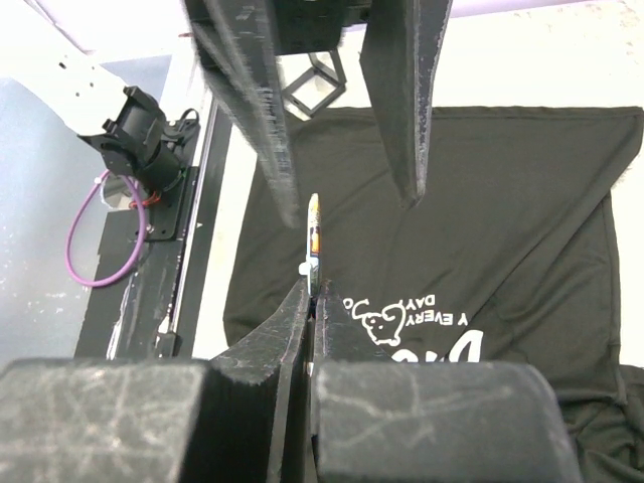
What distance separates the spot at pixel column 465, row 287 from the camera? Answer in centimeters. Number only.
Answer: 43.4
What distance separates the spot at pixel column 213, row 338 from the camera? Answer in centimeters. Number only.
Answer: 46.9
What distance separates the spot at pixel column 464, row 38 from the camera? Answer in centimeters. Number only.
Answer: 58.1
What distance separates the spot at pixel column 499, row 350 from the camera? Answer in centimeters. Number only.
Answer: 40.3
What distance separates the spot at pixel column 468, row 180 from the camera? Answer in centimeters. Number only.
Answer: 48.7
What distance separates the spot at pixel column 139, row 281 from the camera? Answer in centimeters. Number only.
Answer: 51.5
